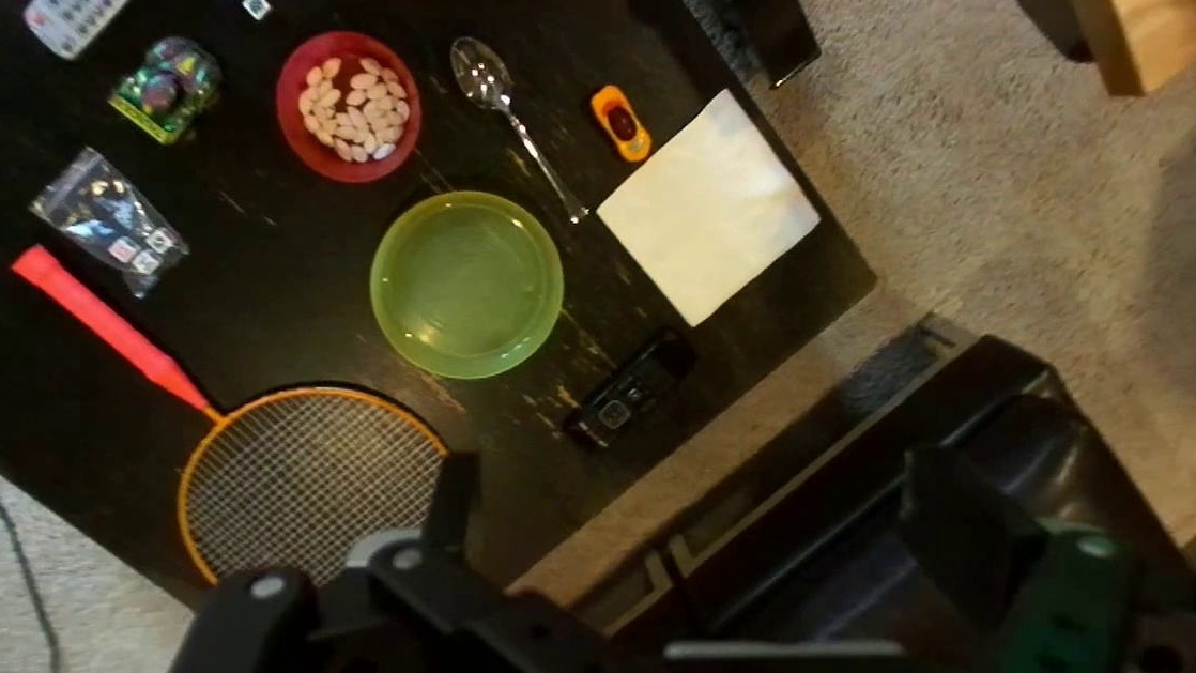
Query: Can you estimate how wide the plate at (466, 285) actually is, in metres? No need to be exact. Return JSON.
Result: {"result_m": 0.19}
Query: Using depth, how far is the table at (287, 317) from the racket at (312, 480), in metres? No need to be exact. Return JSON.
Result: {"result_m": 0.18}
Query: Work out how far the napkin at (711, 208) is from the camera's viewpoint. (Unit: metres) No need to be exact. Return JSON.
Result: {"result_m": 0.77}
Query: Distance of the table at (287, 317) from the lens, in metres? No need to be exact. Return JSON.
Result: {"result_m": 0.77}
